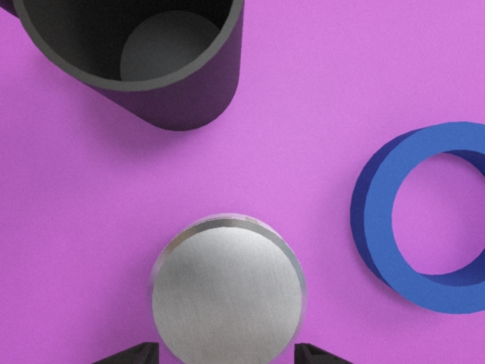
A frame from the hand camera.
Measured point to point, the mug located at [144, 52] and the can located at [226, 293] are 0.145 m apart.
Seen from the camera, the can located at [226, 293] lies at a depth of 0.187 m.
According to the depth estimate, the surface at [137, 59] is 0.214 m from the camera.
